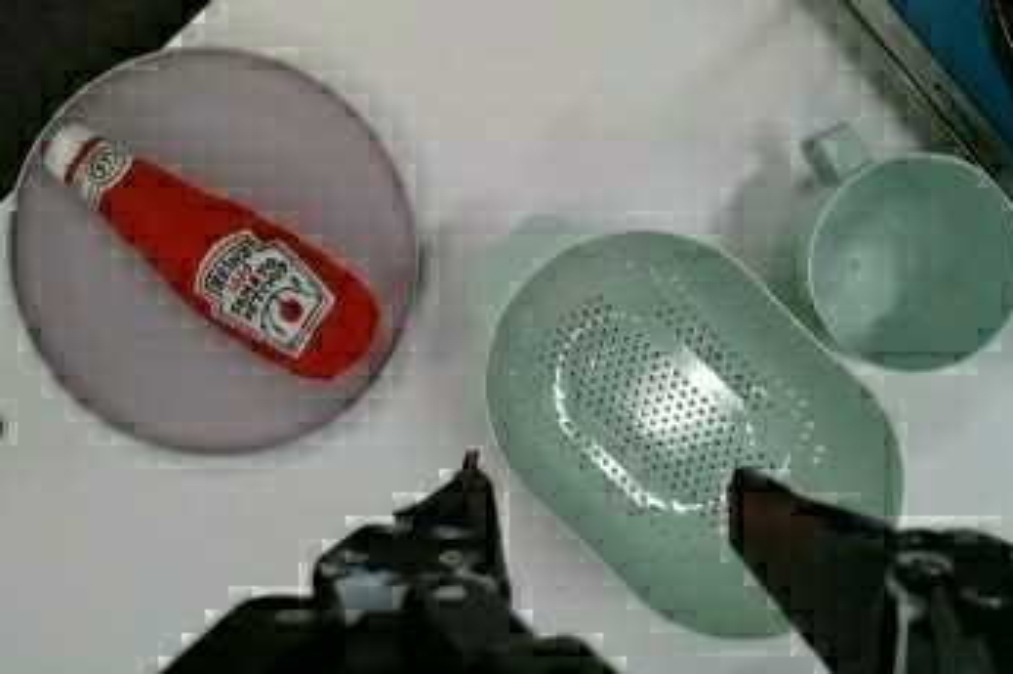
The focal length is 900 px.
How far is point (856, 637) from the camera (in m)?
0.136
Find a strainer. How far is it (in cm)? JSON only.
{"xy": [666, 385], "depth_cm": 53.5}
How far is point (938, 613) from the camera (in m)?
0.115
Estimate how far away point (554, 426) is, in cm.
53.3
